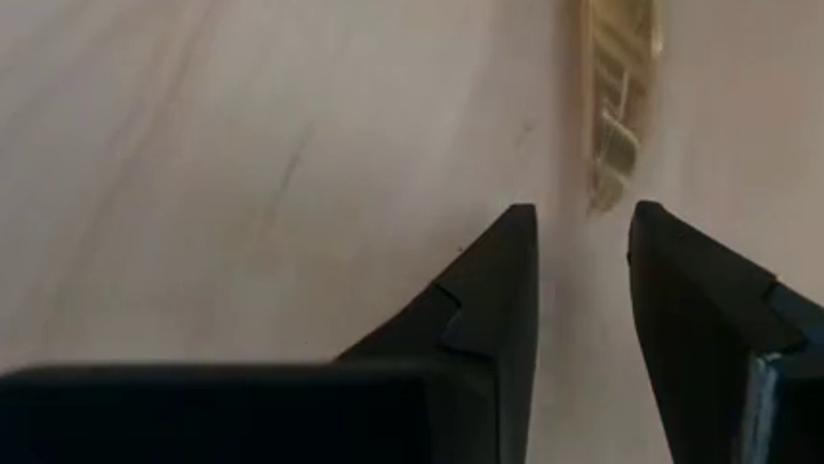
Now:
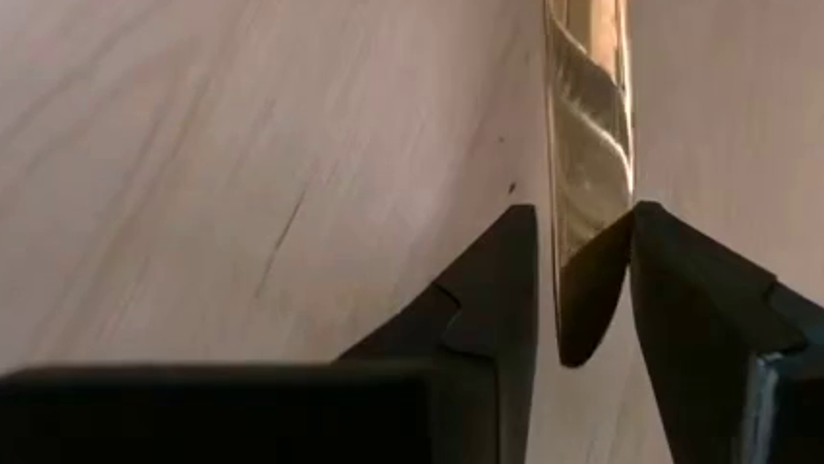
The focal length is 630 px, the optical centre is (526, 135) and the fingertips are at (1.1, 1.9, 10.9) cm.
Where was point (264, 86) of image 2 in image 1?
[259, 33]
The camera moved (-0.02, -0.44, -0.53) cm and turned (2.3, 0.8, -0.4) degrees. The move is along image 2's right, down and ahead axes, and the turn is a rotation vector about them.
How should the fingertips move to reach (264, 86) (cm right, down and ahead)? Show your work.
Match in image 1: (259, 33)
Lens distortion: small
Without the rotation = (259, 33) rotated by (-2.3, -0.8, 0.4) degrees = (251, 56)
Disparity in y = 56 - 86 = -30 px
Pixels from centre = 56 - 135 = -79 px
Depth = (focal length * move down - pixels from centre * move ahead) / disparity = (630 * (-0.44) - (-79) * (-0.53)) / (-30) = (-277.2 - 41.87) / (-30) = -319.07 / (-30) = 10.6 cm
Right of the camera = (x - centre x) * depth / focal length = (264 - 526) * 10.6 / 630 = -4.4 cm
Down from the camera = (y - centre y) * depth / focal length = (86 - 135) * 10.6 / 630 = -0.8 cm
From the fingertips = (right, down, depth) - fingertips = (-4.4, -0.8, 10.6) - (1.1, 1.9, 10.9) = (-5.5, -2.7, -0.3) cm
Between the fingers? no
